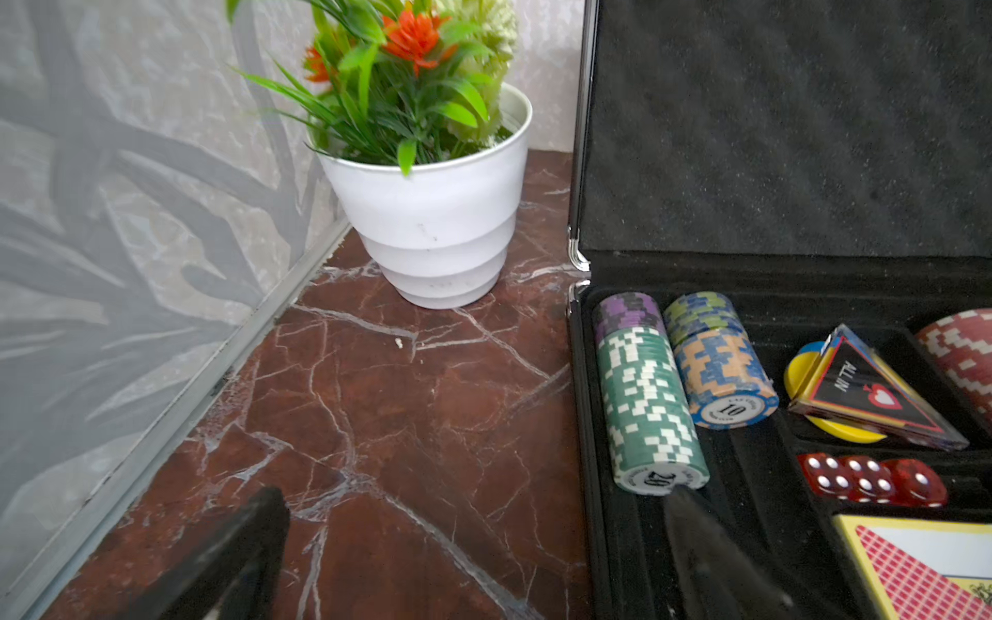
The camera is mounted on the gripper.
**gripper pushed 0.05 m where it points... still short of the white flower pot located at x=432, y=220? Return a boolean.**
True

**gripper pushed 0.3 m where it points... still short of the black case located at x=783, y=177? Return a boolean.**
False

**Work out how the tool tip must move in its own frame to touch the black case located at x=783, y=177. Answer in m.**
0.176 m to the right, 0.060 m up, 0.158 m forward

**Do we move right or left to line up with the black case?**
Right

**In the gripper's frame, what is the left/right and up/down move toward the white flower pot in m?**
0.032 m to the left, 0.044 m up

